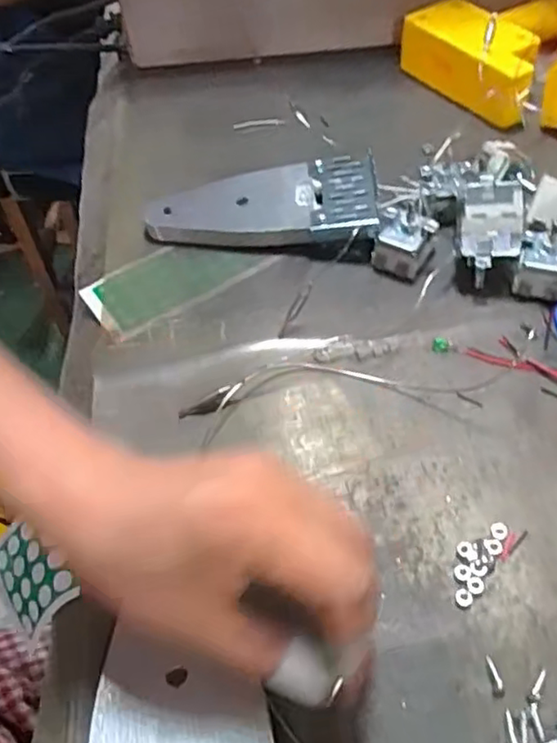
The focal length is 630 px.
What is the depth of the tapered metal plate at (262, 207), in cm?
43.0
